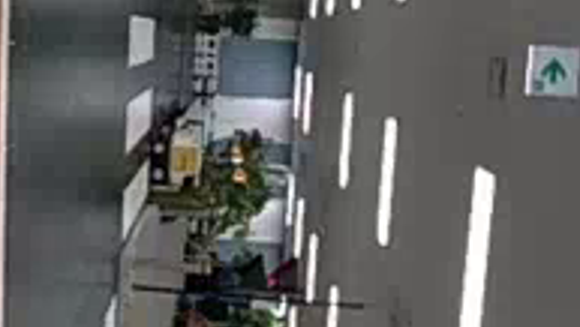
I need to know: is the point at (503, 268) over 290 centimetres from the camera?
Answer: yes
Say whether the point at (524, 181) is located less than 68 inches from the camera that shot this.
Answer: no
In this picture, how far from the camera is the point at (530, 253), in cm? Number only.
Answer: 375.5
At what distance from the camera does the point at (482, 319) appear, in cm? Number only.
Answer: 436.1
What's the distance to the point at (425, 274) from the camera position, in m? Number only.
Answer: 5.535
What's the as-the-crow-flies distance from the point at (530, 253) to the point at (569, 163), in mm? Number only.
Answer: 620
